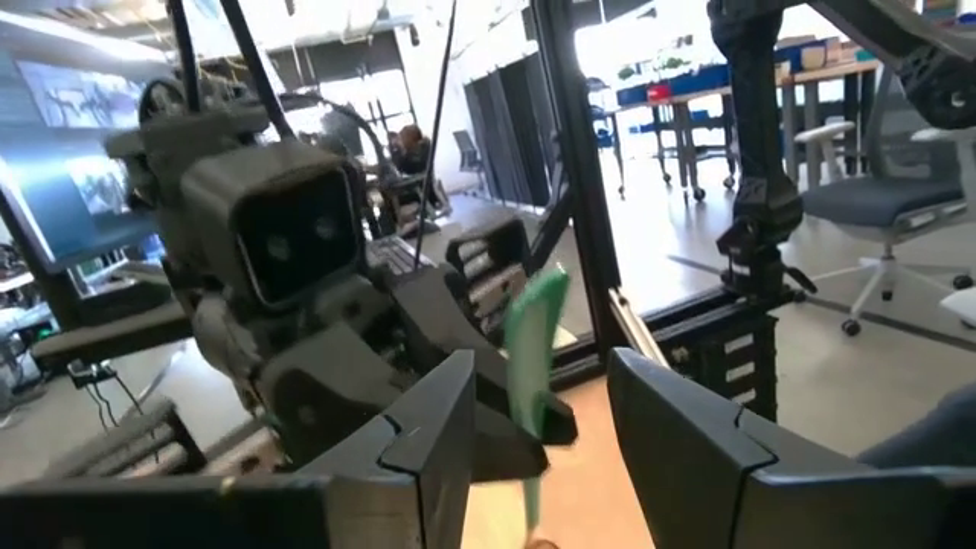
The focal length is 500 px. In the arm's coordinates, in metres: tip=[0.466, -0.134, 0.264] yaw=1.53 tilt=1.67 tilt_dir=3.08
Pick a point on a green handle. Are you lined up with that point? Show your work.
Green handle: pixel (532, 359)
Where the gripper would land if lowered straight down: (537, 366)
Offset right in the image ≈ 0.000 m
Offset up in the image ≈ 0.000 m
Image right, in the arm's axes = (cos(yaw), sin(yaw)) = (cos(1.53), sin(1.53)) = (0.041, 0.999)
Image up, in the arm's axes = (-sin(yaw), cos(yaw)) = (-0.999, 0.041)
Move = offset right × image right + offset up × image up = 0.000 × (0.041, 0.999) + 0.000 × (-0.999, 0.041) = (0.000, 0.000) m
Goal = tip + move = (0.466, -0.134) + (0.000, 0.000) = (0.466, -0.134) m
Distance to move = √(0.000² + 0.000²) = 0.000 m
Lined up (within 0.02 m)? 0.000 < 0.02, so yes
